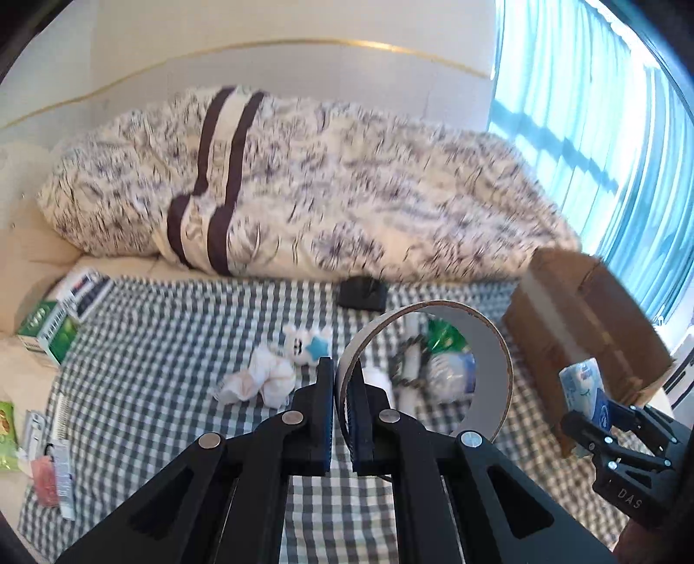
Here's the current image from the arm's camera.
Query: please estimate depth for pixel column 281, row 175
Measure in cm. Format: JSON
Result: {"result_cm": 57.0}
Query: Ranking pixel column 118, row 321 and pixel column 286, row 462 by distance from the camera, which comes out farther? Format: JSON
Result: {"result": "pixel column 118, row 321"}
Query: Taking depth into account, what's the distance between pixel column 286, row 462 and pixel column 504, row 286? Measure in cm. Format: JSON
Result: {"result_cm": 54.1}
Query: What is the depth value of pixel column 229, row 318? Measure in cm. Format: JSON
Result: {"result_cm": 38.3}
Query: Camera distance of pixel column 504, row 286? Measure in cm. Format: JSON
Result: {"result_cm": 46.7}
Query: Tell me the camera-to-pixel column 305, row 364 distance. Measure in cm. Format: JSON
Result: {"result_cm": 32.0}
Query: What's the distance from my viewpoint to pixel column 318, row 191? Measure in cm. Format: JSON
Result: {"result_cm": 54.3}
